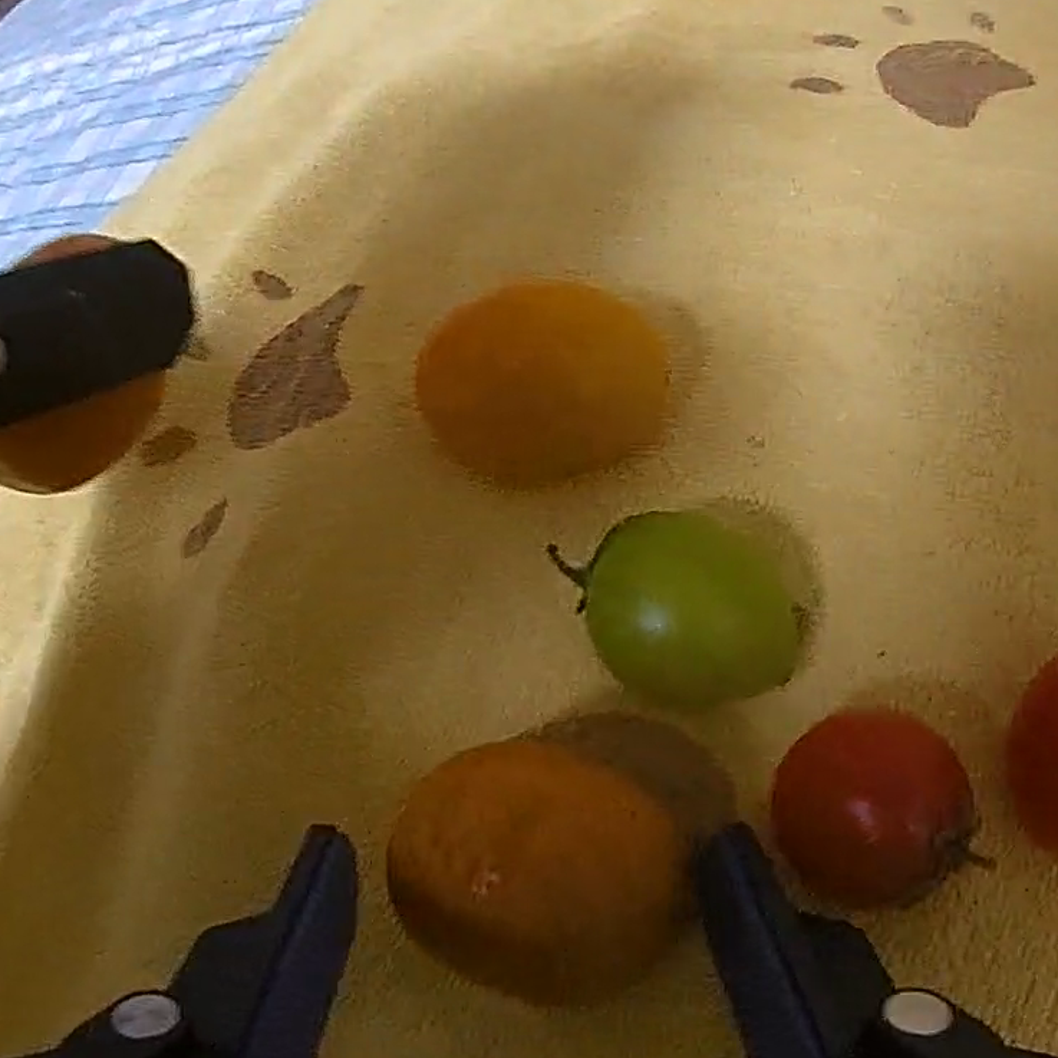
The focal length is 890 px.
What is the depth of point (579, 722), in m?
0.137
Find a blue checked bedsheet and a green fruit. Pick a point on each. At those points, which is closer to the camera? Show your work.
Blue checked bedsheet: pixel (105, 71), depth ≈ 37.0 cm
Green fruit: pixel (688, 609), depth ≈ 11.9 cm
Comparison: 11.9 < 37.0
Answer: green fruit
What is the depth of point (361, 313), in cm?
18.6
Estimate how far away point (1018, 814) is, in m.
0.104
